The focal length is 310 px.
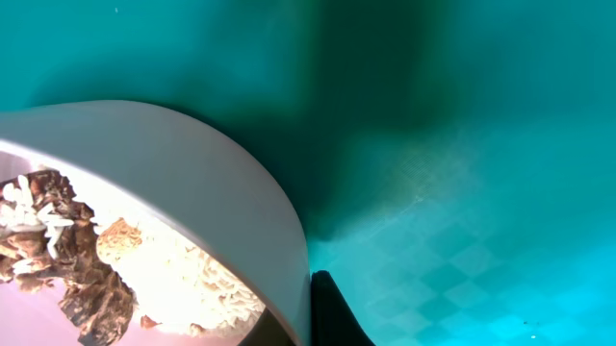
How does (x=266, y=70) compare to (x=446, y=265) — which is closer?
(x=266, y=70)

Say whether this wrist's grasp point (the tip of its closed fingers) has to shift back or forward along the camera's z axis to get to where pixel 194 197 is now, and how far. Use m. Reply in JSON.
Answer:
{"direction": "back", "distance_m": 0.034}

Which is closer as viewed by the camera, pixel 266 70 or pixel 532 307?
pixel 266 70

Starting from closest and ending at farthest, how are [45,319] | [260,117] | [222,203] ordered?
[222,203] → [260,117] → [45,319]

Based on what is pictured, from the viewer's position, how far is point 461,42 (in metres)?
0.070

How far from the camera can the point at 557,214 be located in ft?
0.294

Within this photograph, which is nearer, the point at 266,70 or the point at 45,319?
the point at 266,70

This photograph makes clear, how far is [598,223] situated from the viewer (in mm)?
89

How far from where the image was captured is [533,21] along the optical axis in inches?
2.63

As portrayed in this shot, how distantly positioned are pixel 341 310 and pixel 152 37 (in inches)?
3.16

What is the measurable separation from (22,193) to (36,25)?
0.047 metres

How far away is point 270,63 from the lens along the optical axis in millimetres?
78

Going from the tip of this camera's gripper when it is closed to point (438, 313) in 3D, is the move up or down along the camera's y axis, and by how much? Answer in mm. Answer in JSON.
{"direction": "down", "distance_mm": 21}

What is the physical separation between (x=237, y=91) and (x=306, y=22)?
0.025 metres

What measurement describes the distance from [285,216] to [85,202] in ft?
0.200

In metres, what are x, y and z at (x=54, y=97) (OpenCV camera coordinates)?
(-0.076, -0.023, 0.092)

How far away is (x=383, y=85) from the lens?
0.258 ft

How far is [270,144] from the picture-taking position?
9.1cm

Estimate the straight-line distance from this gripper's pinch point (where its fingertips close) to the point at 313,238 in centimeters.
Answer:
1.8

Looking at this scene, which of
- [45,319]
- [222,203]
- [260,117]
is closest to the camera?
[222,203]

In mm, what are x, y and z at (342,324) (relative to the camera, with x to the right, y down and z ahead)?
(7, 30, 62)

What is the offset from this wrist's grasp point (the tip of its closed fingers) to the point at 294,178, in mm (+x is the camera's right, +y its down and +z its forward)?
(-4, -32, 2)

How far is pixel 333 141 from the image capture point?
0.089 meters

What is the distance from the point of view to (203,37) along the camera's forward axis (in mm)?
76

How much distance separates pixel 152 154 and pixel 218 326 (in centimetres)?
7.4

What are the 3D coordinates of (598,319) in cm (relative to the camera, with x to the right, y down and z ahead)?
(10.3, 5.2, 11.1)

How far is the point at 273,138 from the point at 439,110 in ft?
0.148
